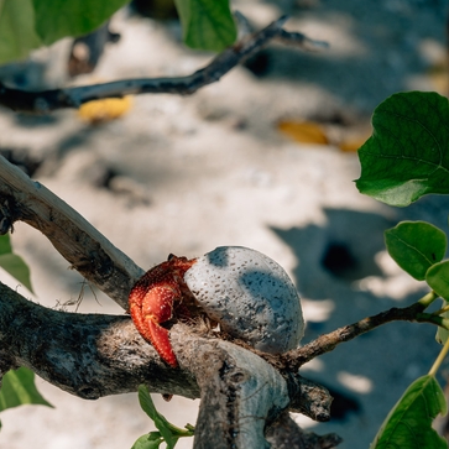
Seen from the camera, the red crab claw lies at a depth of 17.4 in.
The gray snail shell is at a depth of 17.6 in.
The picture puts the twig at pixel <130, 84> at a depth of 25.0 in.
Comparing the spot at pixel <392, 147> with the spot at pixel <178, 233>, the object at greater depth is the spot at pixel <178, 233>.
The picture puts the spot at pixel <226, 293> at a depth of 17.7 in.
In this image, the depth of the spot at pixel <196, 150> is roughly 38.5 in.
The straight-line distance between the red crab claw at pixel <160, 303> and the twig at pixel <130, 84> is 9.0 in.
